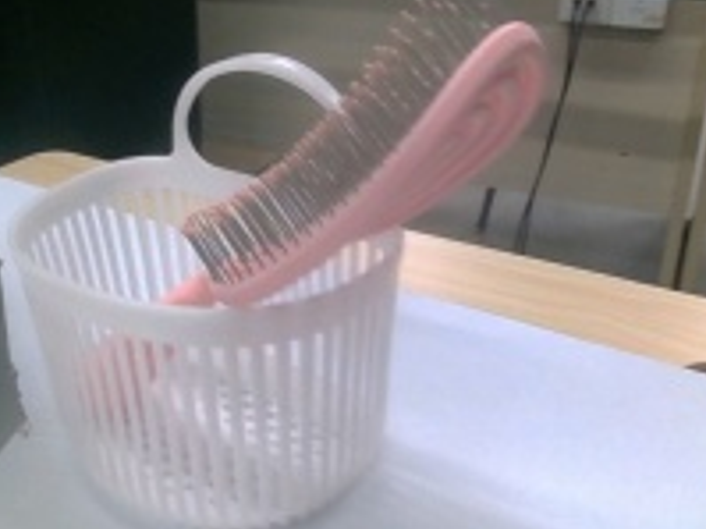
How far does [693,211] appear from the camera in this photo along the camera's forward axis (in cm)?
139.2

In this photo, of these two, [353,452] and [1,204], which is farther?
[1,204]

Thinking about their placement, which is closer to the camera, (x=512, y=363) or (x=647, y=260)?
(x=512, y=363)

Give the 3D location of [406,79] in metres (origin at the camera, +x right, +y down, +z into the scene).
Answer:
(0.012, -0.043, 0.178)

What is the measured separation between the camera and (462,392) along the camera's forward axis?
1.078ft

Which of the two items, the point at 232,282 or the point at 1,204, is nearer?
the point at 232,282

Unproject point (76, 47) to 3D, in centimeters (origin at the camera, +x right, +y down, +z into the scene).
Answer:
(-51.7, -40.4, 138.9)

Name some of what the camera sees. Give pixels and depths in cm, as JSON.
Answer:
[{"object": "white slatted basket", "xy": [214, 360], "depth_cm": 22.0}, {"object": "pink hairbrush", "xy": [377, 172], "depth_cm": 17.5}]

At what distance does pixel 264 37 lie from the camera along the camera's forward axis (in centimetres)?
166.1

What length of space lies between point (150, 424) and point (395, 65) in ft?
0.438

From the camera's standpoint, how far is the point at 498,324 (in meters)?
0.372

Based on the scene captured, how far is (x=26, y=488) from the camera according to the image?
280 millimetres

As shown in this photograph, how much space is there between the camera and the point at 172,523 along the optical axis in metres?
0.265

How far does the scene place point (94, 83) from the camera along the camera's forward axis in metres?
1.410

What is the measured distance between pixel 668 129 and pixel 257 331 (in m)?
1.298

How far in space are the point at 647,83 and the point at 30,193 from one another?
1.123 metres

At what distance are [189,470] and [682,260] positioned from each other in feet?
4.519

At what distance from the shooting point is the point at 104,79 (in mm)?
1395
